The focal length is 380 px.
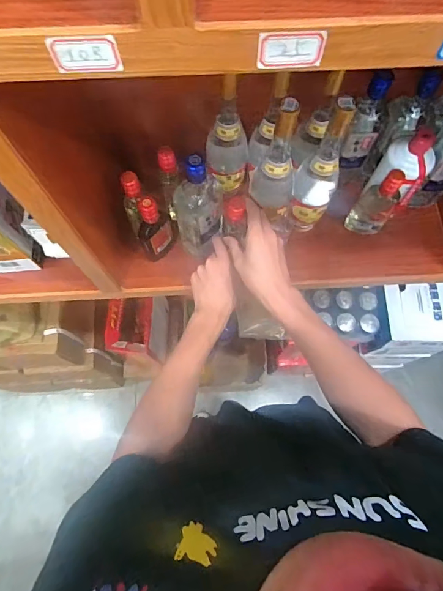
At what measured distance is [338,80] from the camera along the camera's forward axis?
1.745 feet

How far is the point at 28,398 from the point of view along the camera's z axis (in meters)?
1.668

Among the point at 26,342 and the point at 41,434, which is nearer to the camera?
the point at 26,342

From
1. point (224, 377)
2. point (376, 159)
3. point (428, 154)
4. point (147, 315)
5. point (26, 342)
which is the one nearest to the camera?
point (428, 154)

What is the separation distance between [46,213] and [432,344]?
1.037 metres

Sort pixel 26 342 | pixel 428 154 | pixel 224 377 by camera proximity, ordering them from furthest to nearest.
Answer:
pixel 224 377, pixel 26 342, pixel 428 154

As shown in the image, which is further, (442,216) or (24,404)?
(24,404)

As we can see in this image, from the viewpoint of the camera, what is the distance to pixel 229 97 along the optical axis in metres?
0.549

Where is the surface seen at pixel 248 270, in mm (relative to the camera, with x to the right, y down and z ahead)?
(39, -37, 557)

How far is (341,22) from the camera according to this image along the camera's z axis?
0.779 feet

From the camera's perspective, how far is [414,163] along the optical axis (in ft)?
1.977

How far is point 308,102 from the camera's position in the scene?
23.38 inches

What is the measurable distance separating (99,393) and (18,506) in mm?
509

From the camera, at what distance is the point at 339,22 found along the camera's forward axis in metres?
0.238

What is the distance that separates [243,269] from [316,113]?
10.87 inches

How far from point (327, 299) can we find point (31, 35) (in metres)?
0.967

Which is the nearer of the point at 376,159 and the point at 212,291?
the point at 212,291

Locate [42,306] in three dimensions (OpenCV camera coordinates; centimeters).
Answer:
(-47.5, 3.0, 100.3)

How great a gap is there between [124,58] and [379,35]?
16.5 cm

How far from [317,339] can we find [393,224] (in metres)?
0.350

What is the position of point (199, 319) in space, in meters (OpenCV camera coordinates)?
(-0.034, 0.038, 0.597)

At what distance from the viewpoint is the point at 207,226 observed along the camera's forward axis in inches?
24.10

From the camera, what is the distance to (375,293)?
1.063 metres
